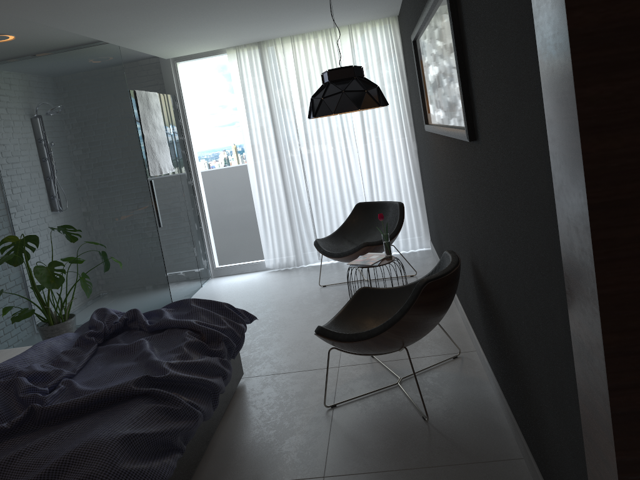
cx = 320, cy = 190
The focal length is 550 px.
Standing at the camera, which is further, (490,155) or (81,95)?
(81,95)

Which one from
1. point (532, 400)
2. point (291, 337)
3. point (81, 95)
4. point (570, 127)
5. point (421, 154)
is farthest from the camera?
point (421, 154)

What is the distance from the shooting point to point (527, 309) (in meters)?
1.87

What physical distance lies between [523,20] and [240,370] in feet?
9.14

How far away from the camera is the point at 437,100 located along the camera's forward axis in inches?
135

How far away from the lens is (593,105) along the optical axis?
554 mm

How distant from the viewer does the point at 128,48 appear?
5.00 meters

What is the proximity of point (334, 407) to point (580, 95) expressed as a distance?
2745 mm

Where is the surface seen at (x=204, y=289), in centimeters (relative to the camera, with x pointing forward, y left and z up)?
(591, 124, -105)

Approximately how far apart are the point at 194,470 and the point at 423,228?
12.9 ft

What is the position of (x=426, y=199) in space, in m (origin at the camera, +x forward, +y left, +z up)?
(5.66, -1.09, -0.09)

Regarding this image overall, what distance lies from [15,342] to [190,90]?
3.03 meters

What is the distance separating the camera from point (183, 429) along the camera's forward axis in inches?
87.4

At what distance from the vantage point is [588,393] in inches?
26.0

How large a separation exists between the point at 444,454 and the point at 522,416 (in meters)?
0.40

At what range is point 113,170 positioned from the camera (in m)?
5.04

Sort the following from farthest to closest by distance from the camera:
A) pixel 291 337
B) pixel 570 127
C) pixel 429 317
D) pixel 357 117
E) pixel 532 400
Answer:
pixel 357 117 > pixel 291 337 > pixel 429 317 > pixel 532 400 > pixel 570 127

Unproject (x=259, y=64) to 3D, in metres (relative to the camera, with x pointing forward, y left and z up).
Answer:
(5.94, 0.66, 1.36)

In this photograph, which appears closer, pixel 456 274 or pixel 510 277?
pixel 510 277

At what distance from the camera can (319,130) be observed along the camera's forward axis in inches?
234

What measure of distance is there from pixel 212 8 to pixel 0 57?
2.17 metres

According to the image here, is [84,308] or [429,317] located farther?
[84,308]

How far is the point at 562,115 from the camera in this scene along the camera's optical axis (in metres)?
0.60
